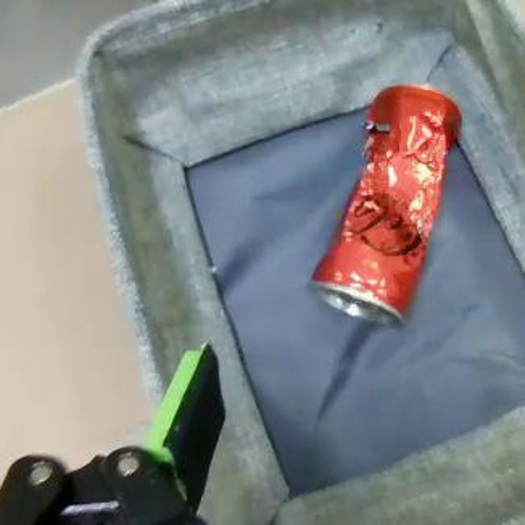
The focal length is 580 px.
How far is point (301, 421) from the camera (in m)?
0.300
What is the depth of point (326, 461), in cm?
29.1
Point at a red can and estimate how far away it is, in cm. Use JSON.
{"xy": [367, 276], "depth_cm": 28.0}
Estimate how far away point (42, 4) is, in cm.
164.1
